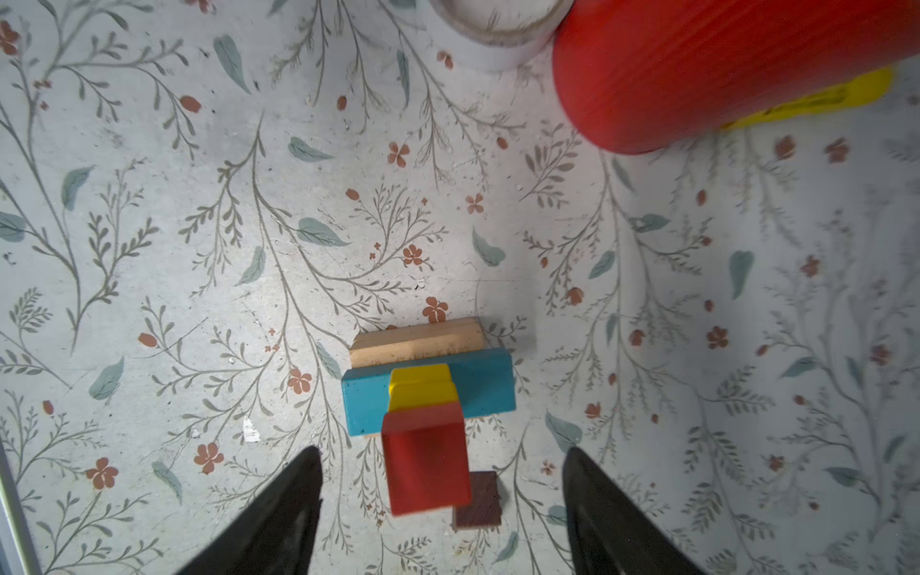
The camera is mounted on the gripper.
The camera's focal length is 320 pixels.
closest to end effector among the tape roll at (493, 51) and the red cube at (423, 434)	The red cube
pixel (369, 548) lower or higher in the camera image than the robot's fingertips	Lower
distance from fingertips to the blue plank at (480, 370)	79mm
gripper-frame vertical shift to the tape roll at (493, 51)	114mm up
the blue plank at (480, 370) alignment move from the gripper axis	21mm to the right and 28mm down
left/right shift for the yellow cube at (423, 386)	7mm to the left
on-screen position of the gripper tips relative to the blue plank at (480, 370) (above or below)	Below
